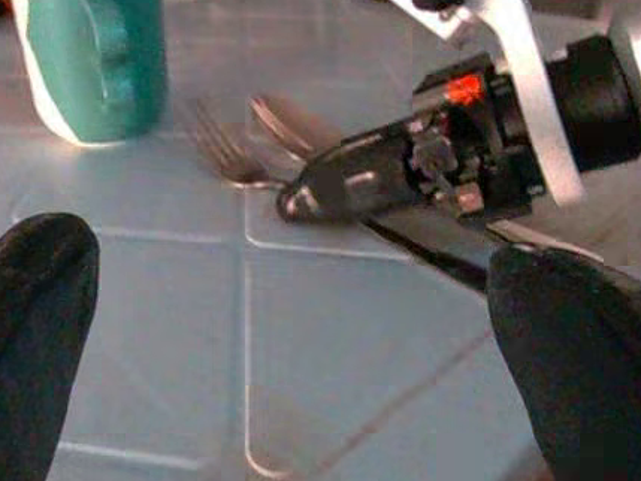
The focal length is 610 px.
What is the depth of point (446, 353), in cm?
19.5
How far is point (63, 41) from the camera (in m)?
0.292
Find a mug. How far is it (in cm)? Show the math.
Position in the image: (88, 45)
Opposite edges: (22, 50), (162, 41)
Span in pixels = √((162 - 22)² + (50 - 41)²) = 140 px
True span ≈ 7.2 cm
Distance = focal length · true span / span in pixels = 610 · 7.2 / 140 = 31.4 cm
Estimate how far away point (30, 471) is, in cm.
7.5
